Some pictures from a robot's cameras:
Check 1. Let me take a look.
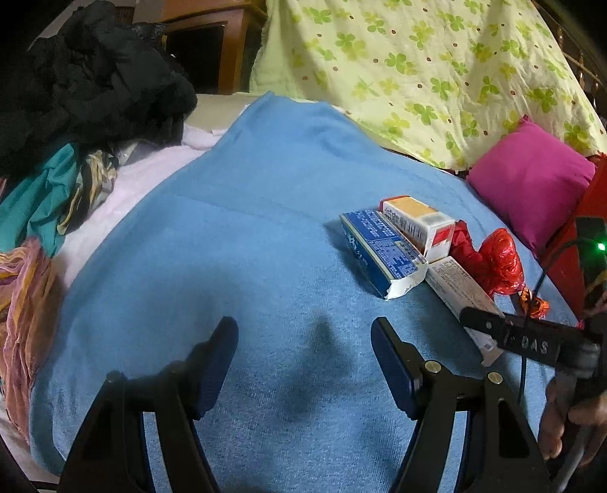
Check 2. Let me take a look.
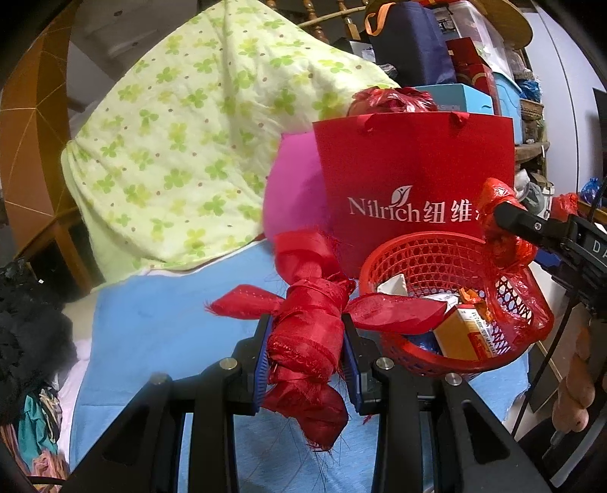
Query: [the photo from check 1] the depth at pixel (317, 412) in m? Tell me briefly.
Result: It's 0.122 m away.
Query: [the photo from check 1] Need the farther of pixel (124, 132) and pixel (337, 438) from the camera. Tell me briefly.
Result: Pixel (124, 132) is the more distant one.
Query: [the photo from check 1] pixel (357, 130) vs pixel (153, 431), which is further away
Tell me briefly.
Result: Pixel (357, 130) sits farther back.
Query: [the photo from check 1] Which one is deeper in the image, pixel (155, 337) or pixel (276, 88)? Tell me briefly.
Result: My answer is pixel (276, 88).
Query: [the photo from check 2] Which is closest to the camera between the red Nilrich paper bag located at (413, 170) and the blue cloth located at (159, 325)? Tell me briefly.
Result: The red Nilrich paper bag is in front.
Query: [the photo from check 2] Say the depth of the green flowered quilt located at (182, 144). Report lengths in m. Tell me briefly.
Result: The green flowered quilt located at (182, 144) sits about 0.837 m away.
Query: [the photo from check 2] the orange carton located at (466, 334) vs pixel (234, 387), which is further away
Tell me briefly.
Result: the orange carton located at (466, 334)
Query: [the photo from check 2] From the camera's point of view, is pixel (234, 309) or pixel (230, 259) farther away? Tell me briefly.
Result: Pixel (230, 259) is deeper.
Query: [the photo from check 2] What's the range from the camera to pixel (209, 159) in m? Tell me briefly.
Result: I'd estimate 0.901 m.
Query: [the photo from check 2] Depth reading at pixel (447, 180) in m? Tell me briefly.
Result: It's about 0.272 m away.
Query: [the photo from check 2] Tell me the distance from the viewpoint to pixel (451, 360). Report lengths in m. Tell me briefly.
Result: Pixel (451, 360) sits about 0.151 m away.
